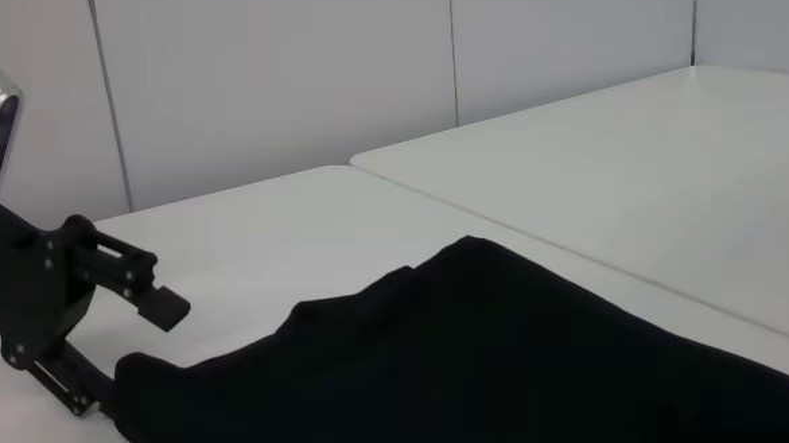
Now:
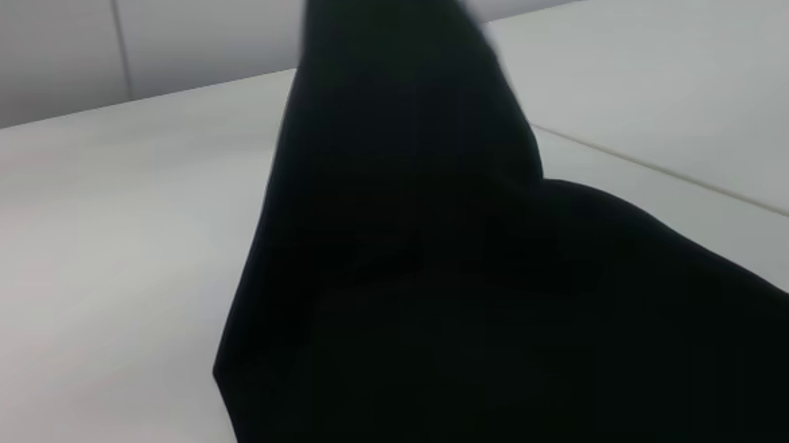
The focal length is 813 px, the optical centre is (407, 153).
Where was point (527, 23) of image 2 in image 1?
[521, 122]
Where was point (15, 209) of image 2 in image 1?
hidden
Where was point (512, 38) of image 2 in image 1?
[506, 138]
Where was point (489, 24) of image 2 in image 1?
[484, 123]
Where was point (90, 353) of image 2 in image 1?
out of view
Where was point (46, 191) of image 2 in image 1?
hidden
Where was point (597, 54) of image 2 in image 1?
[590, 155]
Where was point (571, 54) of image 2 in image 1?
[565, 155]
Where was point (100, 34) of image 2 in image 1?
[100, 147]
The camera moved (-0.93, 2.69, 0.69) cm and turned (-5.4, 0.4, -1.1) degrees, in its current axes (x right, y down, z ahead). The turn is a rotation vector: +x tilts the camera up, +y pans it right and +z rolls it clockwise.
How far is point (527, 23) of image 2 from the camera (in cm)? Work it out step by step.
In image 1: (521, 122)
Lens distortion: small
With the camera's turn undone = (521, 122) rotated by (5.4, -0.4, 1.1) degrees = (517, 47)
Shift in y = 47 - 23 = 24 px
Pixels from centre = 47 - 153 = -106 px
Depth = (focal length * move down - pixels from centre * move ahead) / shift = (813 * 2.69 - (-106) * 0.69) / 24 = (2186.97 - (-73.14)) / 24 = 2260.11 / 24 = 94.2 cm
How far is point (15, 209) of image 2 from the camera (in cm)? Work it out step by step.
In image 1: hidden, so can't triangulate
Estimated depth ≈ 53.5 cm
